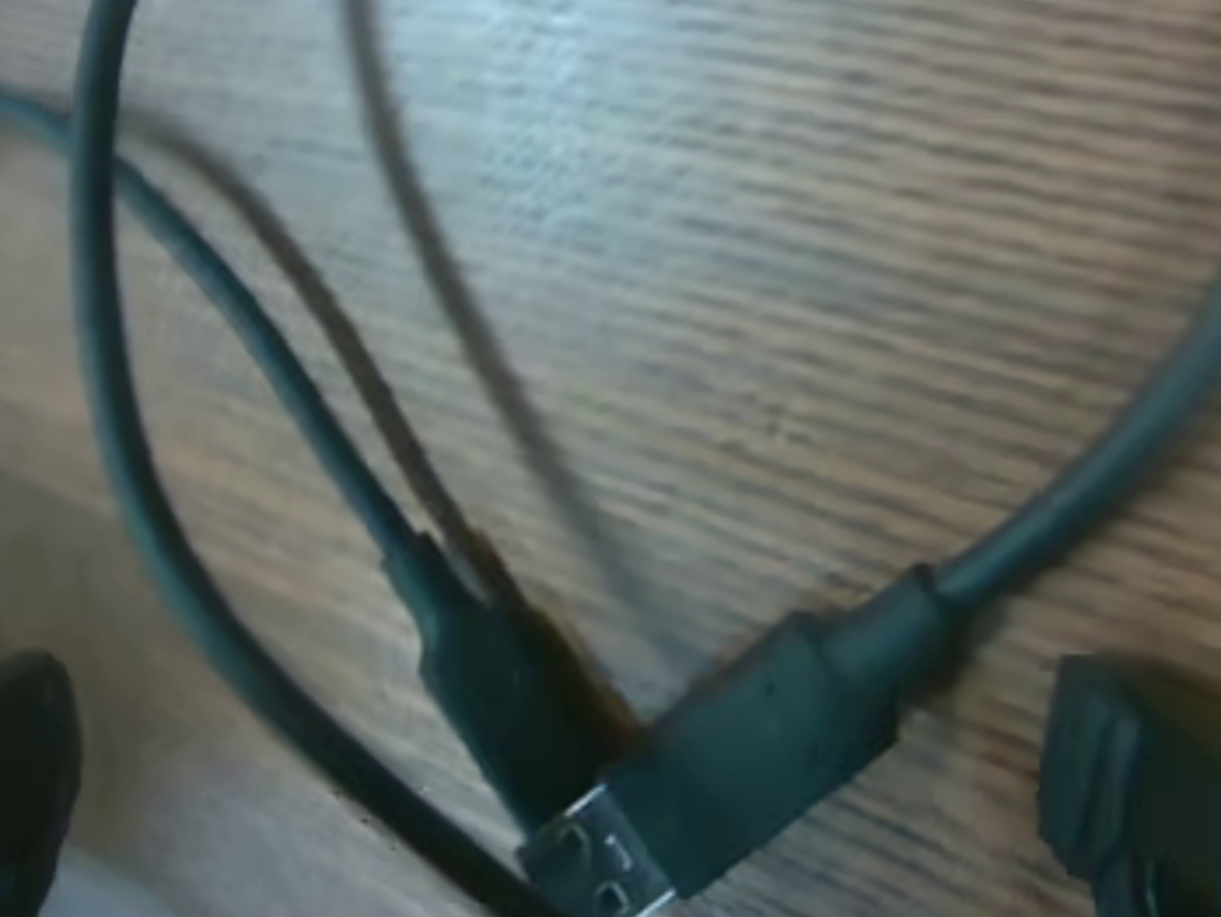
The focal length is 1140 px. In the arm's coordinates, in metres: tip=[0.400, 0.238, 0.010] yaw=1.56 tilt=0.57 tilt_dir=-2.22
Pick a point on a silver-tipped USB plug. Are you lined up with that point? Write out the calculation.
Silver-tipped USB plug: pixel (718, 764)
Where the gripper would land: (686, 618)
Error right in the image ~ 0.007 m
Error up in the image ~ -0.010 m
Image right, in the arm's axes = (cos(yaw), sin(yaw)) = (cos(1.56), sin(1.56)) = (0.011, 1.000)
Image up, in the arm's axes = (-sin(yaw), cos(yaw)) = (-1.000, 0.011)
Move = error right * image right + error up * image up = 0.007 * (0.011, 1.000) + (-0.010) * (-1.000, 0.011) = (0.010, 0.007) m
Goal = tip + move = (0.400, 0.238) + (0.010, 0.007) = (0.410, 0.245) m
Length of the move = sqrt(0.010**2 + 0.007**2) = 0.012 m
Lined up (within 0.02 m)? 0.012 < 0.02, so yes
